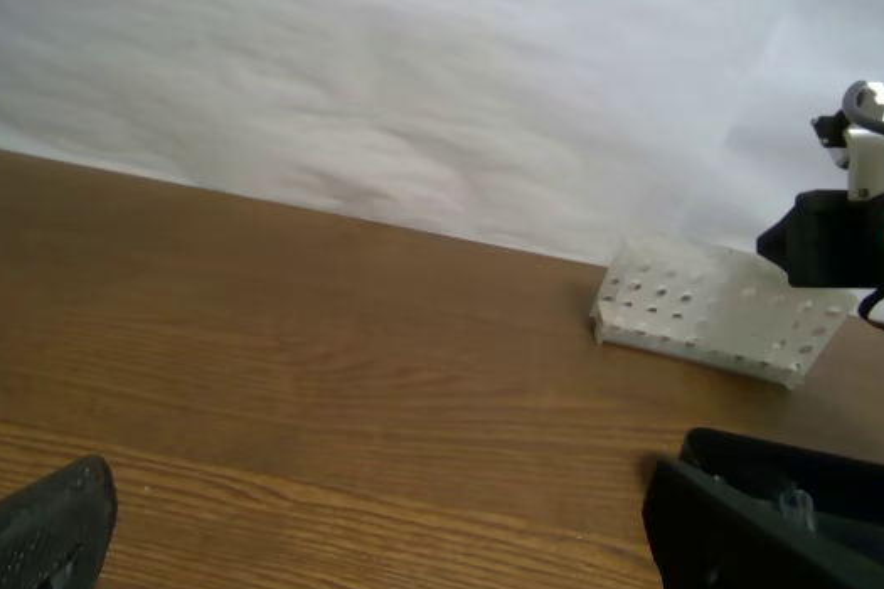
Measured across, the white perforated rack comes to 0.100 meters.
